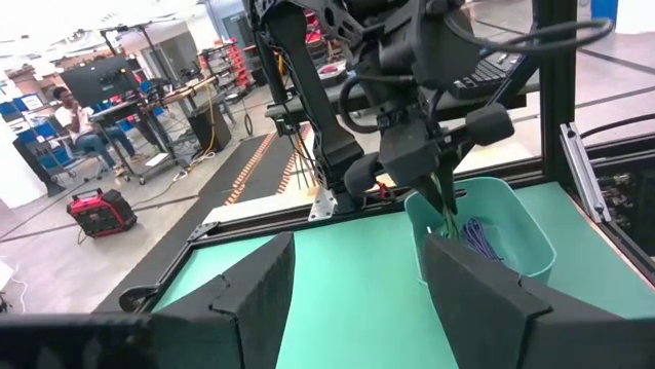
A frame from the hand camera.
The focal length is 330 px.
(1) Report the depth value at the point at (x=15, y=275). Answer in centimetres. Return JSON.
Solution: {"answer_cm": 323}
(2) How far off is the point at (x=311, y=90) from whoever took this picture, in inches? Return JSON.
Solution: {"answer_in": 22}
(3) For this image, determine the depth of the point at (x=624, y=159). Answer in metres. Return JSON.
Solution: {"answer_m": 0.57}
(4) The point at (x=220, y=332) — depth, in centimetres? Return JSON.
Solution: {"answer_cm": 5}
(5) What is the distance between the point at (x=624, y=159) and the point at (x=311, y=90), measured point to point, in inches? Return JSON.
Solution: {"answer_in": 22}
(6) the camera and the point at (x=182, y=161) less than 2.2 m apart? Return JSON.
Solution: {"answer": false}
